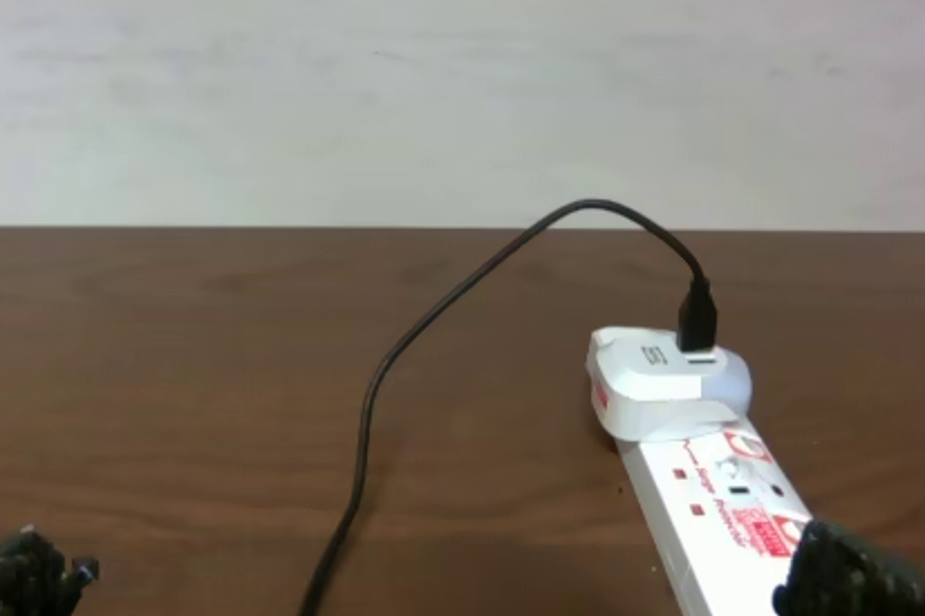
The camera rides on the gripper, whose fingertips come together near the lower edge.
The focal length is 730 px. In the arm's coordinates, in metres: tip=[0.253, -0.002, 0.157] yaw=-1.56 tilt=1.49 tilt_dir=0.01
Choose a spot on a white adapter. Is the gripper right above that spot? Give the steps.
White adapter: pixel (724, 514)
Going straight down, the gripper lands: below the picture
Offset right in the picture ≈ 0.127 m
Offset up in the picture ≈ 0.161 m
Picture right, in the arm's axes = (cos(yaw), sin(yaw)) = (cos(-1.56), sin(-1.56)) = (0.011, -1.000)
Picture up, in the arm's axes = (-sin(yaw), cos(yaw)) = (1.000, 0.011)
Move = offset right × picture right + offset up × picture up = 0.127 × (0.011, -1.000) + 0.161 × (1.000, 0.011) = (0.162, -0.125) m
Goal = tip + move = (0.253, -0.002) + (0.162, -0.125) = (0.415, -0.127) m
Length of the move = √(0.162² + (-0.125)²) = 0.205 m
Lined up (within 0.02 m)? 0.205 ≥ 0.02, so no
